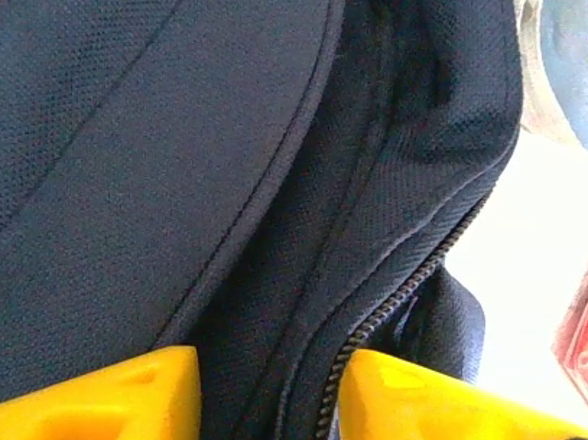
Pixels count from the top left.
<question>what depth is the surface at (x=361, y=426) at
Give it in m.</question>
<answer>0.078 m</answer>
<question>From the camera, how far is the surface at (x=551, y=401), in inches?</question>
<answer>9.0 in</answer>
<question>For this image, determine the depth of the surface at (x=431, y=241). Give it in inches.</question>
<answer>3.6 in</answer>
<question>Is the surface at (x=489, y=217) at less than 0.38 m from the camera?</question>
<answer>yes</answer>
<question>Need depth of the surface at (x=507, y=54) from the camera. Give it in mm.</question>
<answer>102 mm</answer>
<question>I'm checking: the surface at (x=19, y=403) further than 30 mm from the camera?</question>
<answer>yes</answer>
